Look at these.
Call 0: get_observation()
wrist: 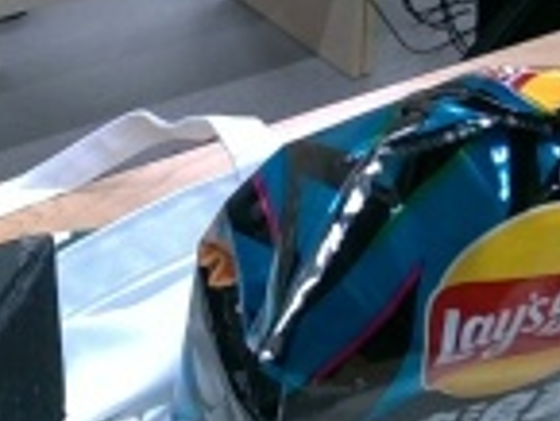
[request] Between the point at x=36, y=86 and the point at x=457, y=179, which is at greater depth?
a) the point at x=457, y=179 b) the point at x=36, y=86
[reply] b) the point at x=36, y=86
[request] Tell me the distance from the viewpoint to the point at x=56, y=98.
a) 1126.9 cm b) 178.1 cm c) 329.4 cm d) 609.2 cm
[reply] b) 178.1 cm
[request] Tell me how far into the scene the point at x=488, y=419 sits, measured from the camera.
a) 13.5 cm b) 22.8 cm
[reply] b) 22.8 cm
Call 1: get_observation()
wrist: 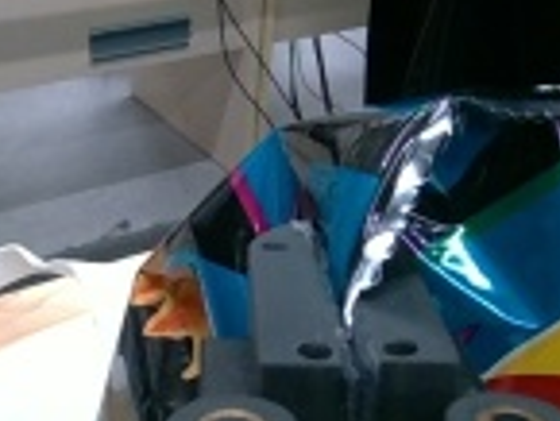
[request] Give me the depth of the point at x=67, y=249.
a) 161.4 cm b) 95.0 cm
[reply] a) 161.4 cm
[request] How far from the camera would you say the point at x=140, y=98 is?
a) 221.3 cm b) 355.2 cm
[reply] a) 221.3 cm
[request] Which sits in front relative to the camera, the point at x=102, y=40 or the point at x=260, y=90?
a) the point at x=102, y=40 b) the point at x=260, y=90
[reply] a) the point at x=102, y=40
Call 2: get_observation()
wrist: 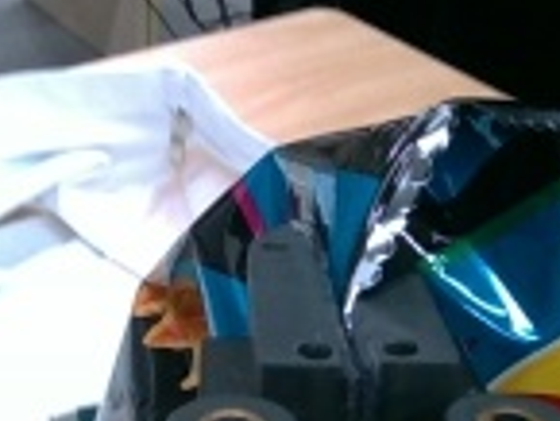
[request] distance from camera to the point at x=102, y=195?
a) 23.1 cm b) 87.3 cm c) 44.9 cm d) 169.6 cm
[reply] c) 44.9 cm
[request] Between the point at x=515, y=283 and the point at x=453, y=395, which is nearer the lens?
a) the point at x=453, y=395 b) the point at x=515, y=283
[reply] a) the point at x=453, y=395
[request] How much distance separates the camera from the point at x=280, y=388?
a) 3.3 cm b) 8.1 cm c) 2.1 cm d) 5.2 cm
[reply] b) 8.1 cm
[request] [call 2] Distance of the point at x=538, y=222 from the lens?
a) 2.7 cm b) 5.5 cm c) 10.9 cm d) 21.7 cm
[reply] c) 10.9 cm
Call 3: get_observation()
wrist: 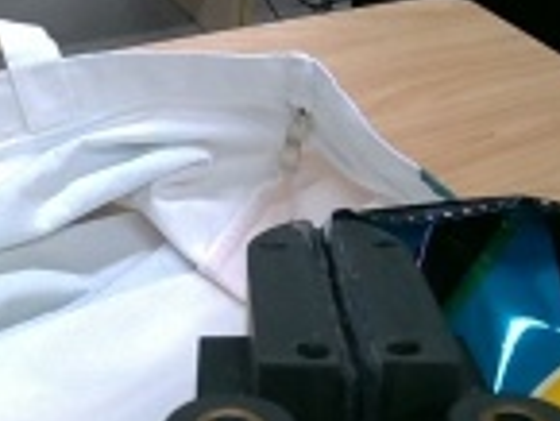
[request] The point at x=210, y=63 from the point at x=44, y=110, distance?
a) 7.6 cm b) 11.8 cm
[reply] a) 7.6 cm
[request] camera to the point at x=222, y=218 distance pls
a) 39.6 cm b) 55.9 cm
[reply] a) 39.6 cm
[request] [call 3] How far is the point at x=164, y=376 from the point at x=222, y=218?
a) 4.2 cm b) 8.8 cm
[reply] b) 8.8 cm
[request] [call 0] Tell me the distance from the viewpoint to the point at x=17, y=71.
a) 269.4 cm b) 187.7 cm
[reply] b) 187.7 cm
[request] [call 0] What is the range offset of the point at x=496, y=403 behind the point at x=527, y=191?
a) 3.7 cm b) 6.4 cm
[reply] a) 3.7 cm
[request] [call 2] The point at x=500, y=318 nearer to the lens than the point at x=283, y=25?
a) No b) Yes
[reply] b) Yes
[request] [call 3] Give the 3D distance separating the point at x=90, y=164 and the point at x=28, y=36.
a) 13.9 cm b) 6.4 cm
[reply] b) 6.4 cm
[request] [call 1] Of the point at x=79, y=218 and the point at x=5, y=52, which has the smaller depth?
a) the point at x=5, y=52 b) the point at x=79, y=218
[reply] a) the point at x=5, y=52
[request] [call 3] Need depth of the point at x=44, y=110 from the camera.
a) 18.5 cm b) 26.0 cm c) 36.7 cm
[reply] c) 36.7 cm
